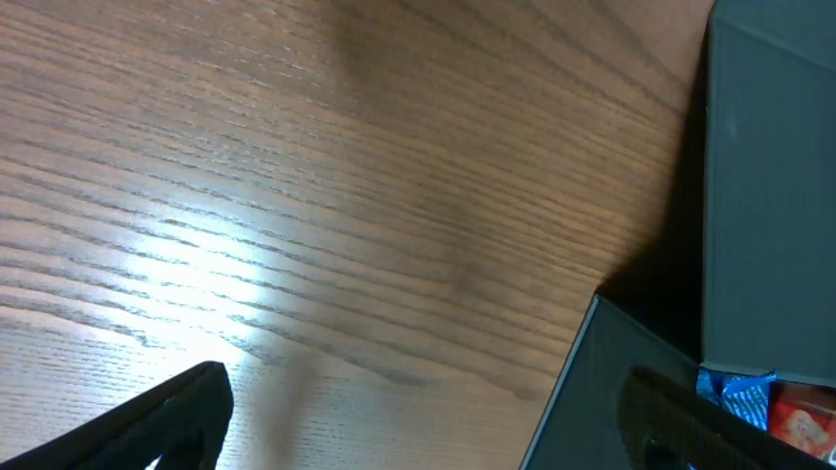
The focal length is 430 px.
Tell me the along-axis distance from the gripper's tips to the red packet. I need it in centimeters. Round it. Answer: 11
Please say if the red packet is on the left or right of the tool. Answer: right
